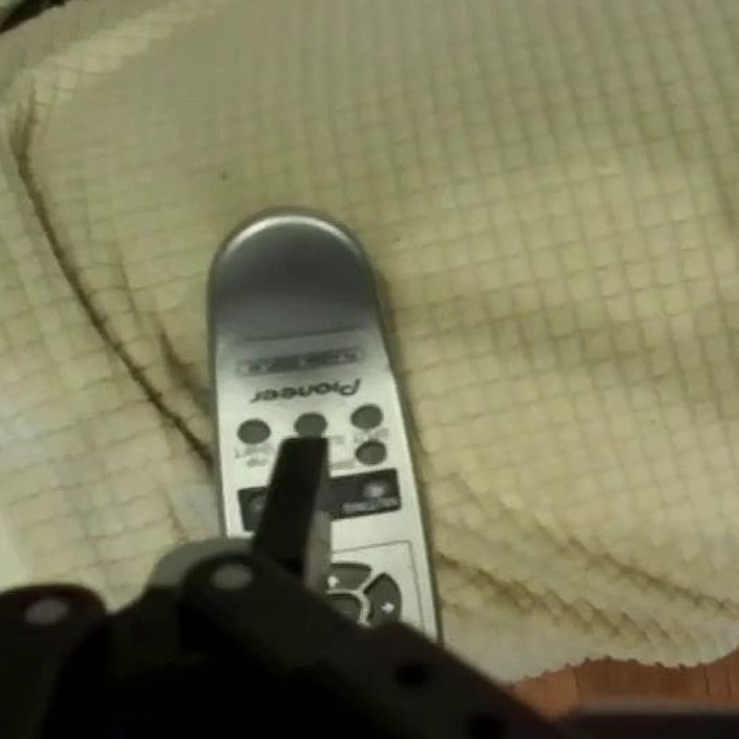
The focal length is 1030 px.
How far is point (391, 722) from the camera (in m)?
0.085
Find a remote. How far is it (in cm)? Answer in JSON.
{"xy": [293, 310], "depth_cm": 21.5}
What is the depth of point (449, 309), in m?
0.241
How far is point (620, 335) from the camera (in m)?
0.242
